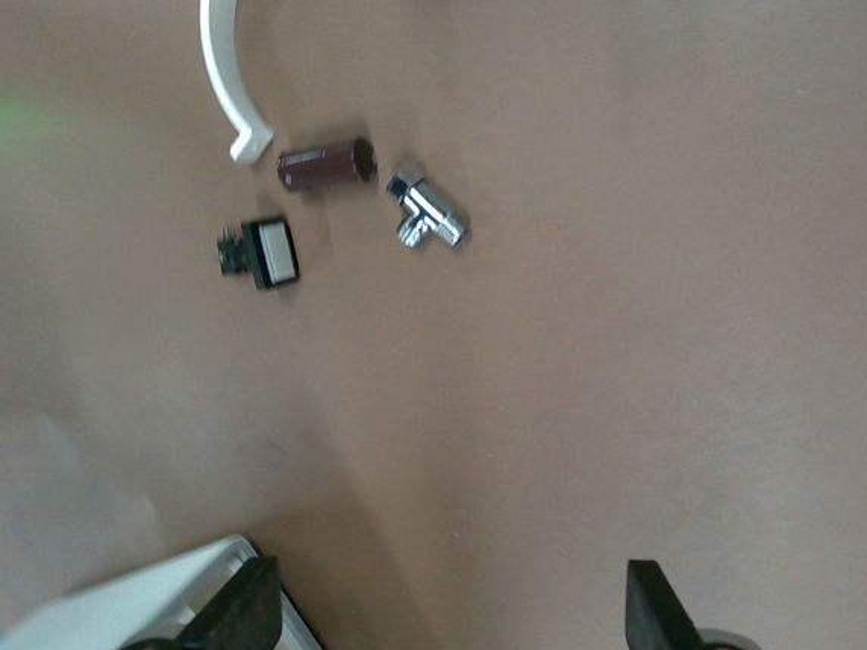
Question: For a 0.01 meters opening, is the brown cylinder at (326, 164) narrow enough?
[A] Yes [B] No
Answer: [B]

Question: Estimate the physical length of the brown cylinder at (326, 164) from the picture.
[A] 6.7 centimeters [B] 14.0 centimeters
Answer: [A]

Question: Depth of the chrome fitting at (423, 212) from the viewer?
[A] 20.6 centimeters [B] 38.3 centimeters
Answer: [B]

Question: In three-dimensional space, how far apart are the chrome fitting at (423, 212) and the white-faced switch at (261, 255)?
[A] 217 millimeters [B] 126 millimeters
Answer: [B]

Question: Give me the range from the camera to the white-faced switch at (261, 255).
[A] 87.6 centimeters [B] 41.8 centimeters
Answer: [B]

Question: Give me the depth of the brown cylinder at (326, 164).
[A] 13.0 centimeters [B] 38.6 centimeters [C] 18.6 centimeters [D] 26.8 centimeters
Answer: [B]

